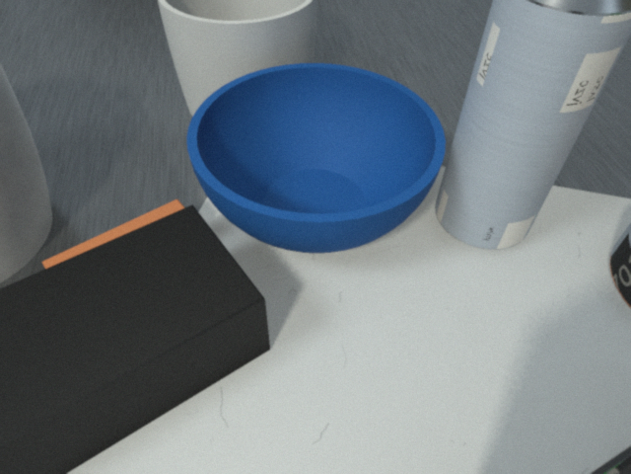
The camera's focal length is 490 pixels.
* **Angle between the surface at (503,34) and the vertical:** 0°
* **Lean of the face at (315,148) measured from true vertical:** 45°
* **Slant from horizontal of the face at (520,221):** 90°
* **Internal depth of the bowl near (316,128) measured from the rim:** 0.052 meters
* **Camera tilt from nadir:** 41°
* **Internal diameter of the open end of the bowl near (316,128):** 0.117 meters
